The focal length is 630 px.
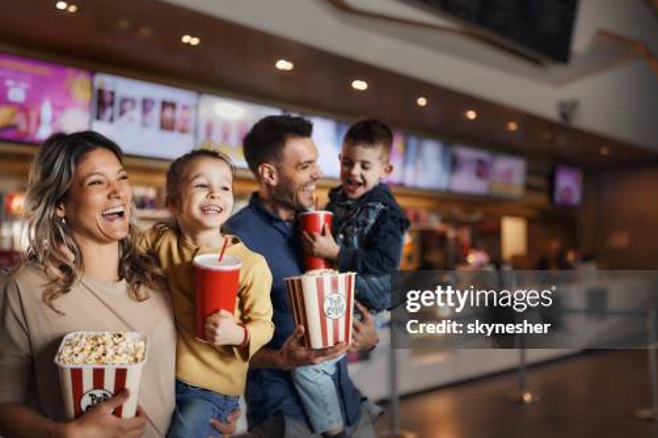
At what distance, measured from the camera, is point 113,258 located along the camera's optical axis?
124cm

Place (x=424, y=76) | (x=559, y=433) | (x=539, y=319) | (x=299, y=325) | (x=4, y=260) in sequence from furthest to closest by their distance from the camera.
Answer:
(x=424, y=76), (x=559, y=433), (x=4, y=260), (x=539, y=319), (x=299, y=325)

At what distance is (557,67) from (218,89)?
376cm

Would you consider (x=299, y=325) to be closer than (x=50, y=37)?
Yes

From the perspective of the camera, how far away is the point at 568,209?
410 inches

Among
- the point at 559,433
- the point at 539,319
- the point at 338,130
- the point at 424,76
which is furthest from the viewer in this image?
the point at 338,130

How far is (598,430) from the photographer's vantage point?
4.49m

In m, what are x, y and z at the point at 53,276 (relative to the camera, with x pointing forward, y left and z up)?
(1.14, 0.50, -0.10)

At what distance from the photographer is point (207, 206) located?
1.30 meters

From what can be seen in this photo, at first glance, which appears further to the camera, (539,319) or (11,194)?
(11,194)

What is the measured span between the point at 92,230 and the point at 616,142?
8.50 meters

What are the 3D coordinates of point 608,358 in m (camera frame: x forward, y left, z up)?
(7.58, -3.33, -1.66)

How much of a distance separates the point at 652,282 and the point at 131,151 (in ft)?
14.4

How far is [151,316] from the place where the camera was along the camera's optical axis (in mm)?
1215

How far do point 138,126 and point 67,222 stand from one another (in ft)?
13.2

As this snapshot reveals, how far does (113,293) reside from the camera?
1.19m

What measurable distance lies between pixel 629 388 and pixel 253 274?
560cm

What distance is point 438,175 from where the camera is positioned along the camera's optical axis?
7.78 meters

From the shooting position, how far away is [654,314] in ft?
16.4

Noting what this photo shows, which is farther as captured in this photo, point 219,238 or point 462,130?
point 462,130

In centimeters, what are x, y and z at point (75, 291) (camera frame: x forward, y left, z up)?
(115, 46, -13)

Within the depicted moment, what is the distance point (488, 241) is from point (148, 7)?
22.5 feet

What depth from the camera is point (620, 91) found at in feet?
27.2
